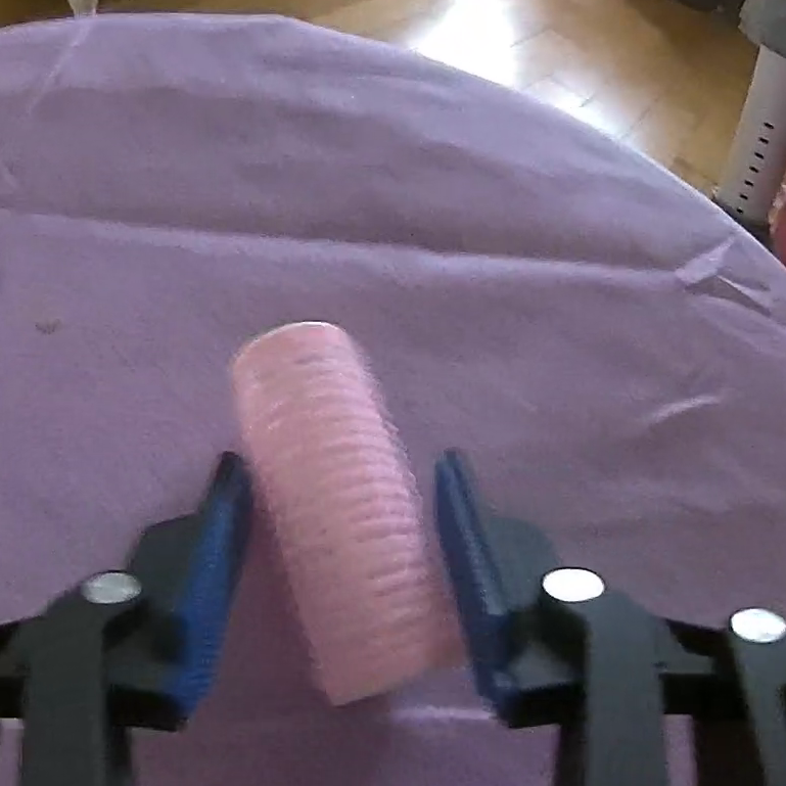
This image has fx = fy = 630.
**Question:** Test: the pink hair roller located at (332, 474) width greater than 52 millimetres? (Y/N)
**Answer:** N

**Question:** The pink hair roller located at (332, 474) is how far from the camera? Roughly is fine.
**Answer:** 0.11 metres

